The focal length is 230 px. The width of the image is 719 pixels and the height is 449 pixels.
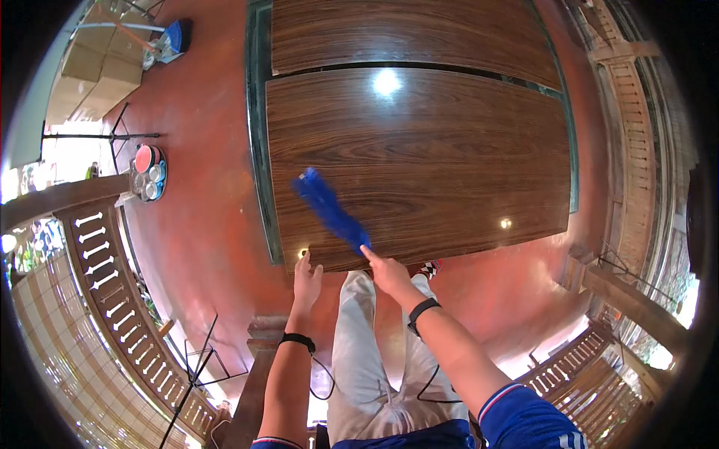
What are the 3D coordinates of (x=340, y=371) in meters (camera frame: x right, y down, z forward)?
(-0.036, 0.396, 0.520)

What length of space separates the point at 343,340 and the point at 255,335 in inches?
24.95

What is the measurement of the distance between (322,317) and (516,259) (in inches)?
47.01

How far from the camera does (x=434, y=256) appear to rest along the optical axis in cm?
69.3

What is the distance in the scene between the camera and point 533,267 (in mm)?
1151

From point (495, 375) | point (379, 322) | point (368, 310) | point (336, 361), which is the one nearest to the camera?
point (495, 375)

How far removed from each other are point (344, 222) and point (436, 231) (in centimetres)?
27.0

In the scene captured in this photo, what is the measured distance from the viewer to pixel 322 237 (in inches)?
24.83

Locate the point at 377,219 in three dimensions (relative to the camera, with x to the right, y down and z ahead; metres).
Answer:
(0.064, -0.008, 0.627)

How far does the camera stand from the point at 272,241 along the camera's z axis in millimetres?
1036

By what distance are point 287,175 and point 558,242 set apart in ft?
5.872

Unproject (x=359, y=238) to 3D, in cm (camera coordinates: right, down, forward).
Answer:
(1.5, 4.3, 63.2)

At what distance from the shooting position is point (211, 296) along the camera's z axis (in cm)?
110.1

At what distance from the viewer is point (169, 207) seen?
3.215 ft

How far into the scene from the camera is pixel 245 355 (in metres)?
1.229

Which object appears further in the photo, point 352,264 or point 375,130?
point 352,264

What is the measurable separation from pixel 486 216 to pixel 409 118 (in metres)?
0.384

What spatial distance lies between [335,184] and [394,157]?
17.6 centimetres

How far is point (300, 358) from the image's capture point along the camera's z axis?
1.192 ft

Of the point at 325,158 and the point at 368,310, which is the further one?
the point at 368,310

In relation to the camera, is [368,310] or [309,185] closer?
[309,185]

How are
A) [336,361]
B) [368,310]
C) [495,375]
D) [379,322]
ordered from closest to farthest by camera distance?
1. [495,375]
2. [336,361]
3. [368,310]
4. [379,322]

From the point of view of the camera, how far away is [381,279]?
1.765ft
